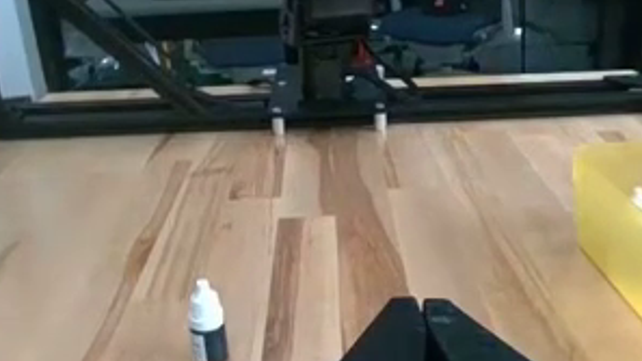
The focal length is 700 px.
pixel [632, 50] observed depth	96.7 in
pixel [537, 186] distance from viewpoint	21.5 in
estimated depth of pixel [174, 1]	45.7 in
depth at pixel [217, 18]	43.7 in
